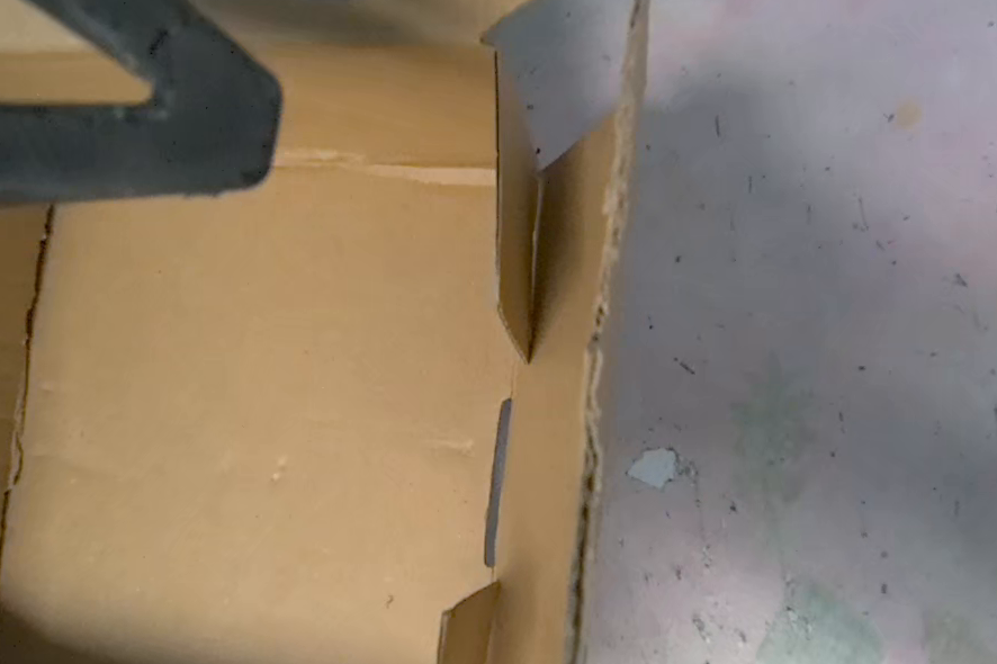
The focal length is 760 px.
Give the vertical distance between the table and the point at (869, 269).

It's 0.000 m up.

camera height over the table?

It's 0.201 m up.

